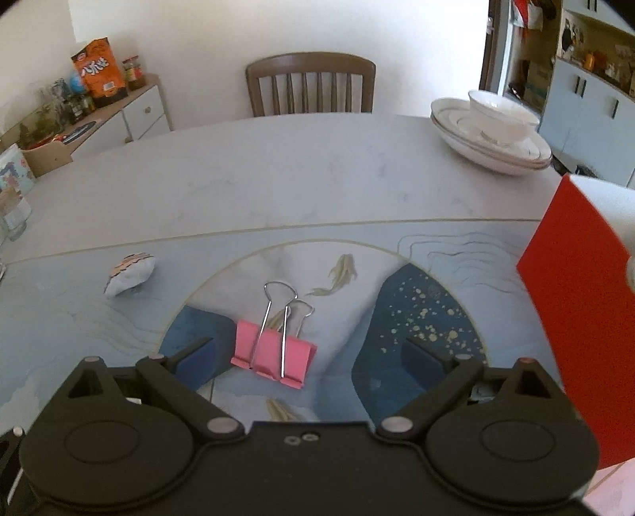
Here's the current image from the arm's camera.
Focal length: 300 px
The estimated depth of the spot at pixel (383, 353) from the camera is 19.7 cm.
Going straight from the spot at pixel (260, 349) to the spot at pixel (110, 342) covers 14.3 cm.
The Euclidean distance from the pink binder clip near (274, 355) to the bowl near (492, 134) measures 40.0 cm.
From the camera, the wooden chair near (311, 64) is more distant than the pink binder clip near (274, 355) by 66.3 cm.
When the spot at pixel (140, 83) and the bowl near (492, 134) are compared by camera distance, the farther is the spot at pixel (140, 83).
